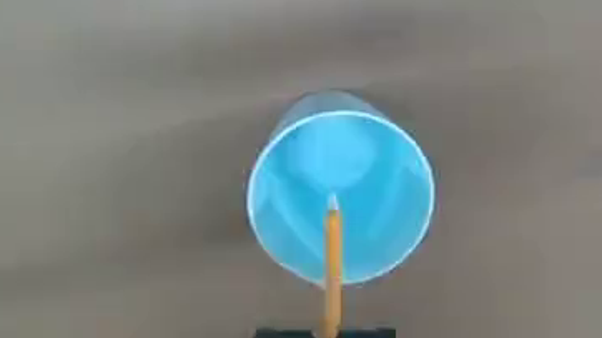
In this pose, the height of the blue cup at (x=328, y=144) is 8 cm.
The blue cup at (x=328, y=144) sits 33 cm from the camera.
